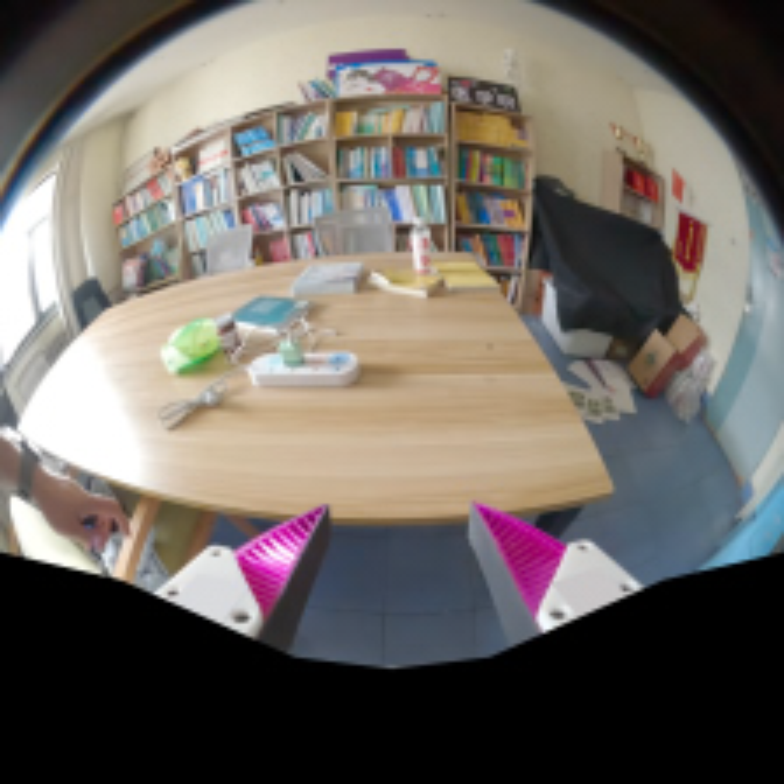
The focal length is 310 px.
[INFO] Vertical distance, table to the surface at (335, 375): 3 centimeters
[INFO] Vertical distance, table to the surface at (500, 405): 0 centimeters
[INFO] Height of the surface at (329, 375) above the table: 3 centimeters
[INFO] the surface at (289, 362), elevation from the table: 4 centimeters
